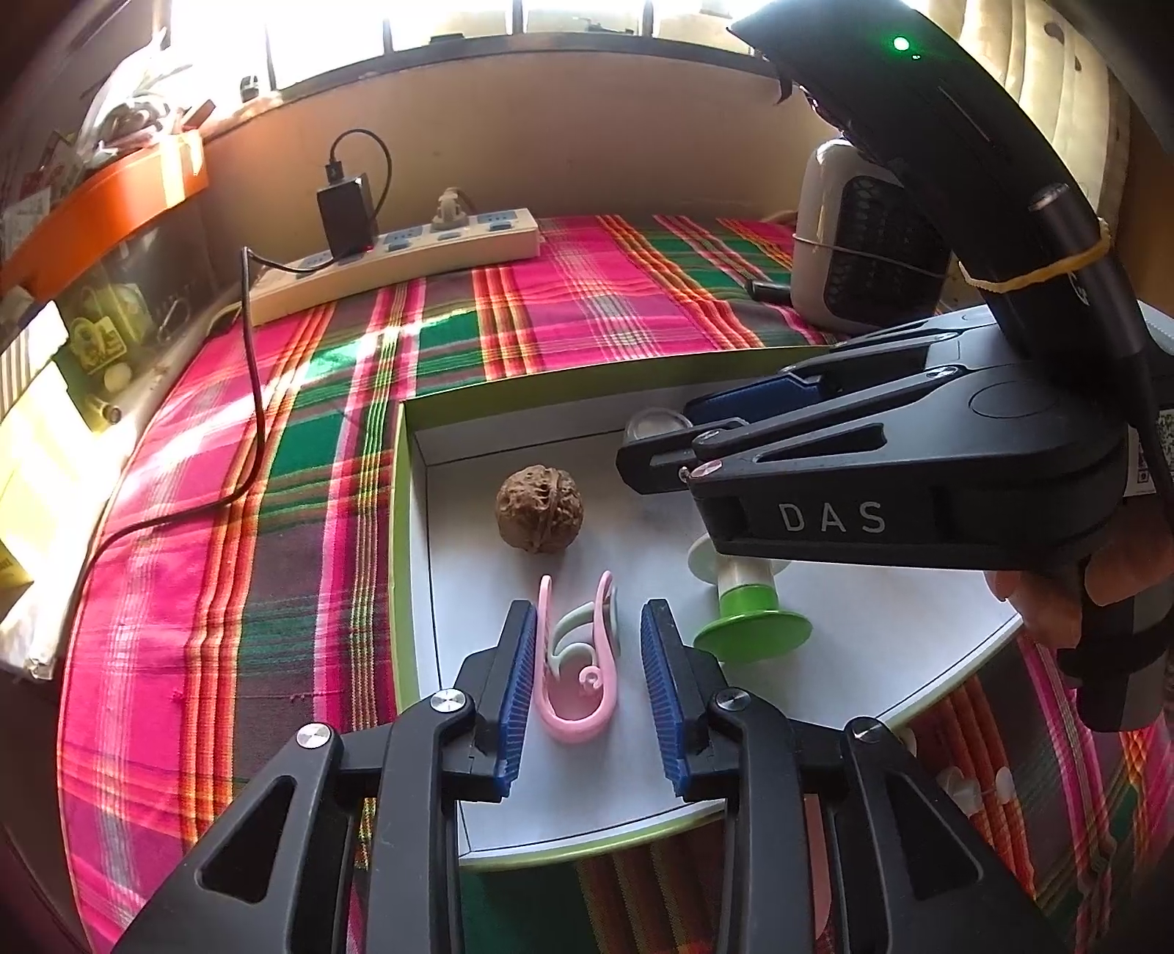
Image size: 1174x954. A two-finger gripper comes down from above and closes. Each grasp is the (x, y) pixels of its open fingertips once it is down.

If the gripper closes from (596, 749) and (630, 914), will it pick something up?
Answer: Yes

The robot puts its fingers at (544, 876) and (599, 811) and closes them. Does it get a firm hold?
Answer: No

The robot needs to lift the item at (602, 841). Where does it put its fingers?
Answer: [[582, 790], [608, 884]]

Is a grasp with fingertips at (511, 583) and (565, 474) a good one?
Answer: Yes

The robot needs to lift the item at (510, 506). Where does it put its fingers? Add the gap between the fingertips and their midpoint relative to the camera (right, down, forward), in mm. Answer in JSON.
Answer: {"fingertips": [[470, 535], [612, 517]], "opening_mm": 49, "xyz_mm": [-15, 9, 152]}

